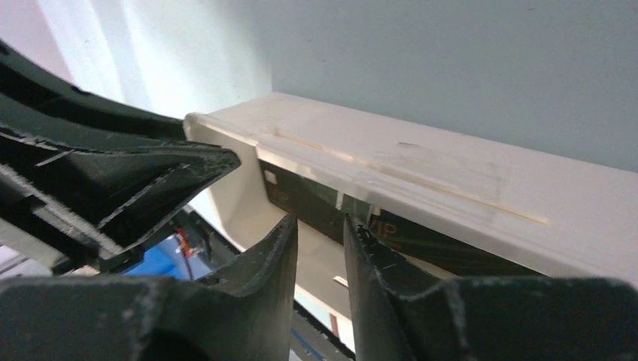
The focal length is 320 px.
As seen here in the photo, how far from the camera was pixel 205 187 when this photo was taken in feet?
0.627

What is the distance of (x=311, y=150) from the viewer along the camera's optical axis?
0.432 feet

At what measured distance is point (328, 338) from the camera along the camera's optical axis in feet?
1.184

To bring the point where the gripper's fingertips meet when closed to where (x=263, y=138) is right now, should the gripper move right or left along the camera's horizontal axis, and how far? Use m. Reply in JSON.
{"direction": "left", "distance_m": 0.025}

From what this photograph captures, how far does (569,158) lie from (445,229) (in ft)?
0.224

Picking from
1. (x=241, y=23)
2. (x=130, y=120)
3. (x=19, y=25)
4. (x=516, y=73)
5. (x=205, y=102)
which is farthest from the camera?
(x=19, y=25)

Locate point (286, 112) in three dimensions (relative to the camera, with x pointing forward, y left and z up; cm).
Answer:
(17.3, 1.9, 3.7)

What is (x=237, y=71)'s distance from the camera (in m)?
0.227

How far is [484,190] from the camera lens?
0.100m

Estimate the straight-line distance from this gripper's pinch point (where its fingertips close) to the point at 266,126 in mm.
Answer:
50

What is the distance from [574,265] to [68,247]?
19.9 centimetres

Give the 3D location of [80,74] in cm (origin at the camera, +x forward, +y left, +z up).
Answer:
(48.6, 36.5, 16.3)

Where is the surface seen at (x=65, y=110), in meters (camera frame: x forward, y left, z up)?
(0.155, 0.124, 0.034)

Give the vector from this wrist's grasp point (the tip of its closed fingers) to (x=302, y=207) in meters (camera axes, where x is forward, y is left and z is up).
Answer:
(0.065, 0.012, 0.000)

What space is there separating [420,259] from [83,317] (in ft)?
0.495

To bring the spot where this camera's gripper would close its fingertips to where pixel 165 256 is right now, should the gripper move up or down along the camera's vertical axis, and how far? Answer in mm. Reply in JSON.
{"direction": "down", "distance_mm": 150}

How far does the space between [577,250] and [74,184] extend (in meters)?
0.193

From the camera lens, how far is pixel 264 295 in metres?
0.064

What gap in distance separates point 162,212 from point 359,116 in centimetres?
12.1

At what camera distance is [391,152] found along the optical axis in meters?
0.126

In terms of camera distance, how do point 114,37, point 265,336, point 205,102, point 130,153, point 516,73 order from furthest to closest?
point 114,37
point 205,102
point 130,153
point 516,73
point 265,336

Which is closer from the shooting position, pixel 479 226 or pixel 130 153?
pixel 479 226

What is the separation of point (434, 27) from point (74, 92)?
0.172 m

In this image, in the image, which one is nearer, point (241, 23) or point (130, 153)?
point (130, 153)

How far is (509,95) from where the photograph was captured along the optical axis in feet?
0.405

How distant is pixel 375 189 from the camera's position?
0.340ft

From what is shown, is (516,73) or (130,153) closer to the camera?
(516,73)
